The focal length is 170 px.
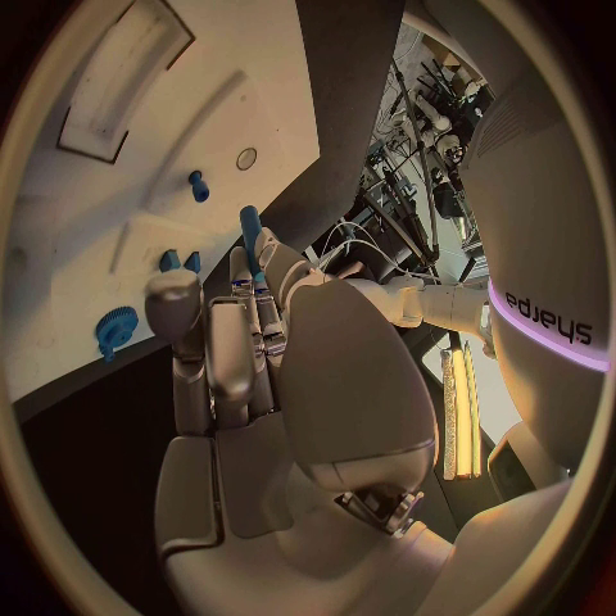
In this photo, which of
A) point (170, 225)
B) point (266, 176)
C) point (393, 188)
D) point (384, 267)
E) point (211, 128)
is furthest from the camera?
point (384, 267)

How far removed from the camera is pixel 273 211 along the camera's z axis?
0.278 m

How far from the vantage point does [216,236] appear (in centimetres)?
20.9

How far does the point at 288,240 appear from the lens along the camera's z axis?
46.1 cm

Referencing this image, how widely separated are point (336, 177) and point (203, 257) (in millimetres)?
294

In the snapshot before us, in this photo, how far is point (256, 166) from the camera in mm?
156

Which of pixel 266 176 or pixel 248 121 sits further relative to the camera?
pixel 266 176

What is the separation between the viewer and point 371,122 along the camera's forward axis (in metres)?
0.213

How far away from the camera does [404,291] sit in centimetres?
41.5

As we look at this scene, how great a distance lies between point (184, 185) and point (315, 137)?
16.5 centimetres

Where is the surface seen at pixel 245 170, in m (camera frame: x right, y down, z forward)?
(-0.059, -0.113, 0.150)

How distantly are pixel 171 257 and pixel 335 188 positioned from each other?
362 millimetres

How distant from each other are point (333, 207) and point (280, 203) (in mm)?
263

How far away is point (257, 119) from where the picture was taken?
0.363ft

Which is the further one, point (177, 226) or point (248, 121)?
point (177, 226)

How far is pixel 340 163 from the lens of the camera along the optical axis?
0.284 m

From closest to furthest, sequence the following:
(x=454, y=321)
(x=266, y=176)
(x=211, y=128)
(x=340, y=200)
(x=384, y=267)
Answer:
(x=211, y=128) → (x=266, y=176) → (x=454, y=321) → (x=340, y=200) → (x=384, y=267)

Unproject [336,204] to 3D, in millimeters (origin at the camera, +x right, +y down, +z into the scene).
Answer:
(102, -253, 487)

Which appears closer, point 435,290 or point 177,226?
point 177,226

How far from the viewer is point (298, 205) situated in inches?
12.92

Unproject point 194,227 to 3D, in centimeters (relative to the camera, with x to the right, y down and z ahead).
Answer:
(-12.1, -7.1, 16.1)

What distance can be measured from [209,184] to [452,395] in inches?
29.63

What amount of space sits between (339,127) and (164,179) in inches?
8.82
